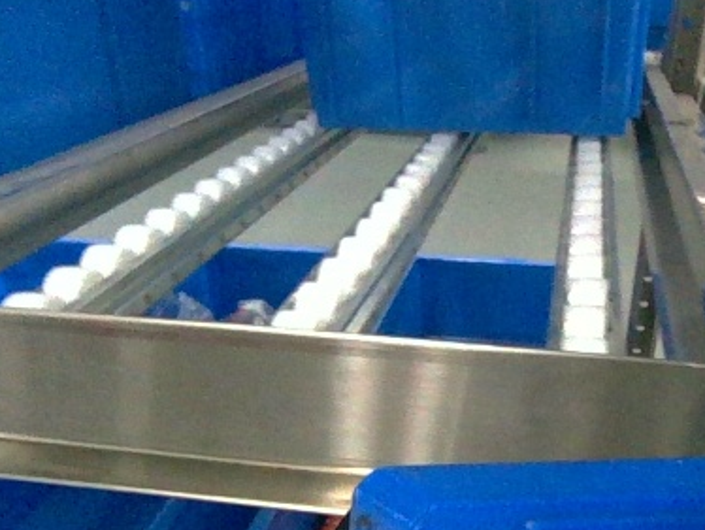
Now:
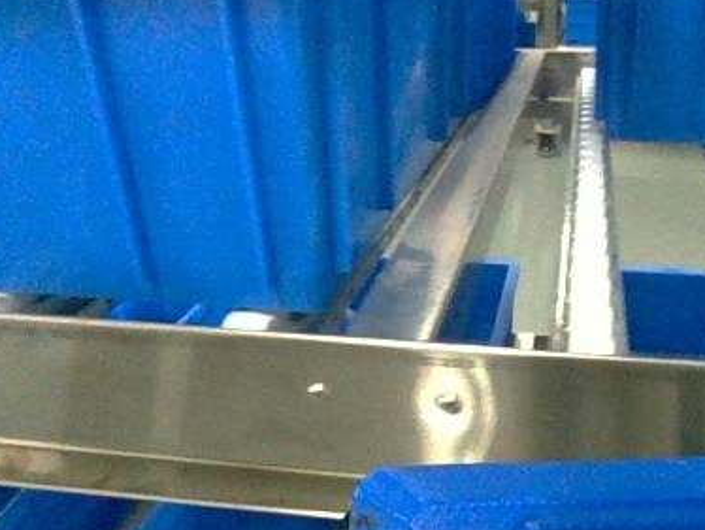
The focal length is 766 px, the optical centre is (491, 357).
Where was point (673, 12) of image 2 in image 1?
[356, 4]
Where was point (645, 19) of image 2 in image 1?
[332, 11]
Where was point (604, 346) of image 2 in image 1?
[45, 305]
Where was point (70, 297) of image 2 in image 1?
out of view
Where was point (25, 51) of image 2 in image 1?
out of view
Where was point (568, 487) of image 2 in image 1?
on the gripper
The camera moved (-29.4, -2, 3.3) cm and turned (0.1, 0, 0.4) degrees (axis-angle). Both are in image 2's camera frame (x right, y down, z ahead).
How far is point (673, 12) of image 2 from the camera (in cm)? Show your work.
Same point in image 1: (356, 4)
Lens distortion: small
Without the rotation = (356, 4) rotated by (-0.1, 0, -0.4) degrees = (354, 7)
Shift in x = 354 - 673 = -319 px
Pixels from centre = 354 - 491 = -137 px
Depth = (focal length * move right - pixels from centre * move ahead) / shift = (766 * (-29.4) - (-137) * 3.3) / (-319) = (-22520.4 - (-452.1)) / (-319) = -22068.3 / (-319) = 69.2 cm
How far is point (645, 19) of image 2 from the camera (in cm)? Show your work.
Same point in image 1: (332, 11)
Lens distortion: small
Without the rotation = (332, 11) rotated by (-0.1, 0, -0.4) degrees = (330, 14)
Shift in x = 330 - 645 = -315 px
Pixels from centre = 330 - 491 = -161 px
Depth = (focal length * move right - pixels from centre * move ahead) / shift = (766 * (-29.4) - (-161) * 3.3) / (-315) = (-22520.4 - (-531.3)) / (-315) = -21989.1 / (-315) = 69.8 cm
